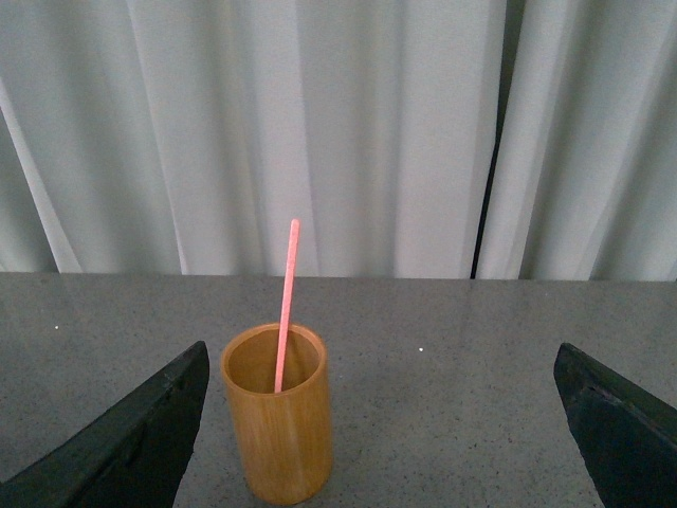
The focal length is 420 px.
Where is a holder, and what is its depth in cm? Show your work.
Pixel: (277, 434)
Edges: (230, 416), (329, 410)
Apparent span = sqrt((329 - 230)^2 + (416 - 410)^2) = 99 px
True span ≈ 7.5 cm
Depth = focal length * true span / apparent span = 420 * 7.5 / 99 = 31.8 cm
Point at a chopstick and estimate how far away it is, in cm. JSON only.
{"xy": [284, 308], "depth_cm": 34.5}
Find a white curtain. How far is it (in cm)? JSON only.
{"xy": [370, 127], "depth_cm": 56.7}
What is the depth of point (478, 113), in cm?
52.6
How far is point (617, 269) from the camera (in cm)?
67.6
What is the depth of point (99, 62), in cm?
54.6
